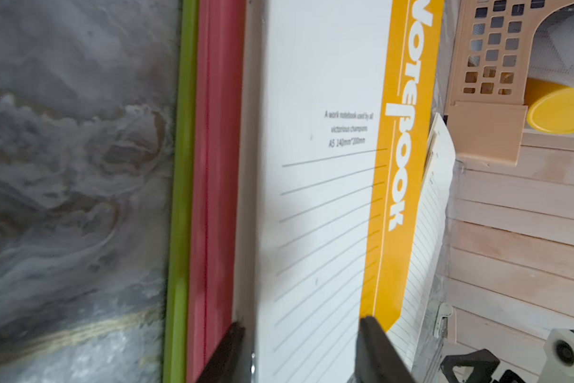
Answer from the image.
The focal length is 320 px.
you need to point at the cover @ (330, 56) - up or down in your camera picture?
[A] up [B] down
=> [A] up
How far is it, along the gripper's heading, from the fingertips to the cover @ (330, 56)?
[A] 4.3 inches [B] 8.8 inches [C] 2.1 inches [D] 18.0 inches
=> [C] 2.1 inches
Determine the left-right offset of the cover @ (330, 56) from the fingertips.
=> 0.4 inches to the right
